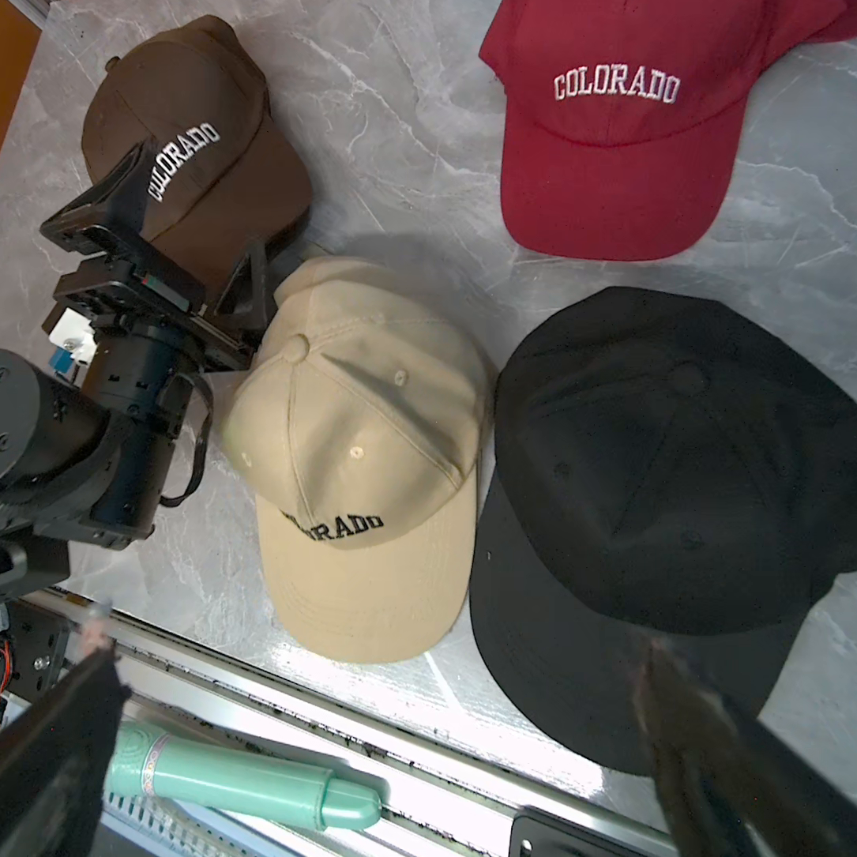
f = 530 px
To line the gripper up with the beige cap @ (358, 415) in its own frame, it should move 1.5 centimeters to the left and 6.5 centimeters down.
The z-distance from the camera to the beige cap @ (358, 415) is 30.2 centimeters.
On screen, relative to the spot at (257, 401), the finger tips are lower.
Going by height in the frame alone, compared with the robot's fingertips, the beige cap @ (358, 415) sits higher.
